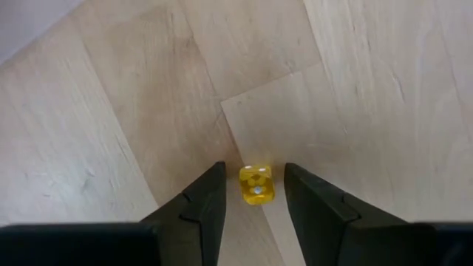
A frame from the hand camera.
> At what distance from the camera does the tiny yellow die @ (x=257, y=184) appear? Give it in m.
That's 0.10 m.
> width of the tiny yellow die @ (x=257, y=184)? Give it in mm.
About 14 mm, judging by the image.
